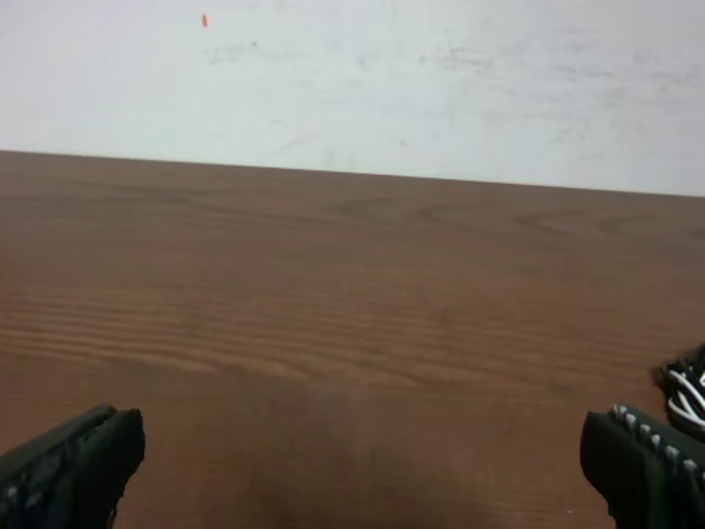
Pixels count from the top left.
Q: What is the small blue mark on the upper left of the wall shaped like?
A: It's orange-red, not blue, and is a short upright dash.
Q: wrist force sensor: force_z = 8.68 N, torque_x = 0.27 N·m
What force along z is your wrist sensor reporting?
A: My wrist sensor reports a z force of 8.68 N.
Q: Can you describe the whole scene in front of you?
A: I see a brown wood-grain surface, mostly empty, meeting a white wall that has some faint marks and a small reddish spot. My two dark gripper fingers show at the lower left and lower right. At the right edge there is part of a black and white bundle that looks like cords.
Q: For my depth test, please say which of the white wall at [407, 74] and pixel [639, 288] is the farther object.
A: the white wall at [407, 74]
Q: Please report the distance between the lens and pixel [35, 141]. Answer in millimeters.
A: ~610mm
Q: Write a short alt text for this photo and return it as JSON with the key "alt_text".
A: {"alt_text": "A mostly bare brown wood-grain surface against a marked white wall, with dark gripper fingers at the lower corners and a black and white bundle at the right edge."}
